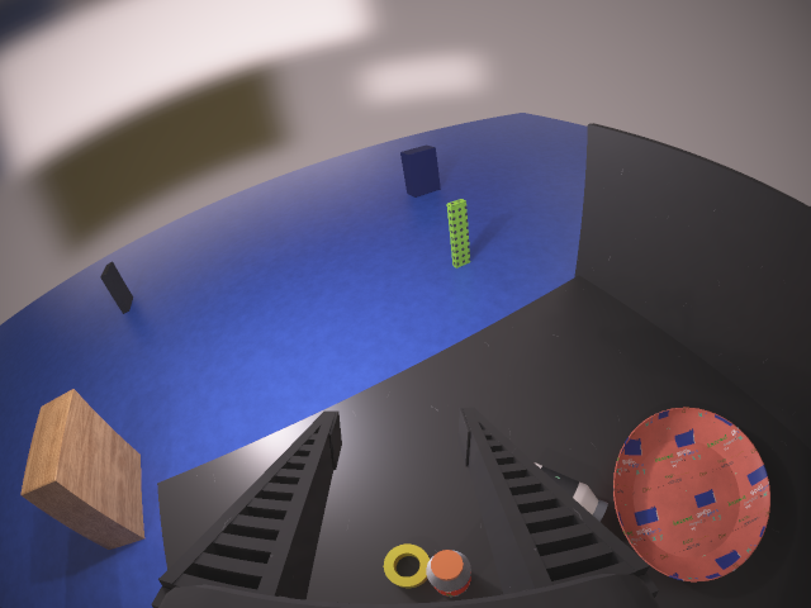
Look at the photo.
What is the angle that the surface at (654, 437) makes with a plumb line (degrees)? 58°
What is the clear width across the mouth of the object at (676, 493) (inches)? 10.3 inches
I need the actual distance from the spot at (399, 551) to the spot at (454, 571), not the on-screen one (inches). 5.1 inches
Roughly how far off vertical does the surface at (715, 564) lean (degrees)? 56°
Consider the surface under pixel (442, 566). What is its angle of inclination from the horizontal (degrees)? 0°
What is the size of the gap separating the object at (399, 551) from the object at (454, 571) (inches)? 0.2 inches
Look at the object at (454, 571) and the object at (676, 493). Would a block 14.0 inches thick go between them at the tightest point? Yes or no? no
